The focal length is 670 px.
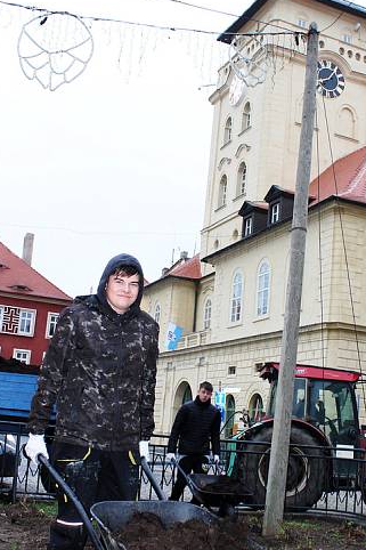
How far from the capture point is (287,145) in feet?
122

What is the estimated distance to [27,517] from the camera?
8.33 meters

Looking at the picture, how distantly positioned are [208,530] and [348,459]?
648 centimetres

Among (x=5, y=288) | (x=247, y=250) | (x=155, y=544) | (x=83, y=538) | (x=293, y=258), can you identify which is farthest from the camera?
(x=5, y=288)

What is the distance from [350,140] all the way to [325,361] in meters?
16.6

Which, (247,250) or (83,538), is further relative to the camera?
(247,250)

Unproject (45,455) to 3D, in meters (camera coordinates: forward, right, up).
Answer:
(4.13, -0.86, -1.13)

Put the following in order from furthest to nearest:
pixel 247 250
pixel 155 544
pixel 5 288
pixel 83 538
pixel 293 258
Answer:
pixel 5 288, pixel 247 250, pixel 293 258, pixel 83 538, pixel 155 544

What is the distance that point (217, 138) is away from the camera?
144 ft

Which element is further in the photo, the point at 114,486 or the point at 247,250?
the point at 247,250

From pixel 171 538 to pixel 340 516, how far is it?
7736mm

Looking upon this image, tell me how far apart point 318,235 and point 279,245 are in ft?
11.1

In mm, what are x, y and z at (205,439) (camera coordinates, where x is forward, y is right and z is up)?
(10091, 348, -2513)

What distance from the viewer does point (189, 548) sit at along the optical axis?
11.0 ft

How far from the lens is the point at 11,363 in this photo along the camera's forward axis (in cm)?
1019

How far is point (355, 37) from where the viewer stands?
40653 millimetres

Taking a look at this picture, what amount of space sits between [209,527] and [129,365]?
3.93 ft

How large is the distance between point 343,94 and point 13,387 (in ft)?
108

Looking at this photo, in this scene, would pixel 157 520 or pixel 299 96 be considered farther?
pixel 299 96

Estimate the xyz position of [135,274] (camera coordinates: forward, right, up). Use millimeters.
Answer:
(4431, -316, 1)

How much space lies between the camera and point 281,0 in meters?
38.3

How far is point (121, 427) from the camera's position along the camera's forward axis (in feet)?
14.0

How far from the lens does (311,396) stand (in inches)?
498
